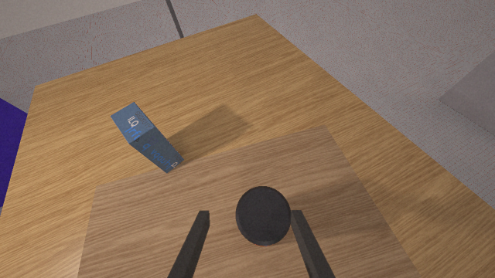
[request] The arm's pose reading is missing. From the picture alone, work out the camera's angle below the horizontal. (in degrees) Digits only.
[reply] 58
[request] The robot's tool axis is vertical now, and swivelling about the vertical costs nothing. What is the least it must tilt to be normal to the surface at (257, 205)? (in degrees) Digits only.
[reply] 0
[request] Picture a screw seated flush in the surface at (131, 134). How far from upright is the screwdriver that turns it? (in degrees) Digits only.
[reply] 0
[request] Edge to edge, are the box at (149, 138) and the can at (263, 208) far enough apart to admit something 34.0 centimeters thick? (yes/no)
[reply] no
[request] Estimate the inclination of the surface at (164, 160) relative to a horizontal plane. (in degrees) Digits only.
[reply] 90
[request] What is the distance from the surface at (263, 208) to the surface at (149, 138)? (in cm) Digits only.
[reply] 21.4
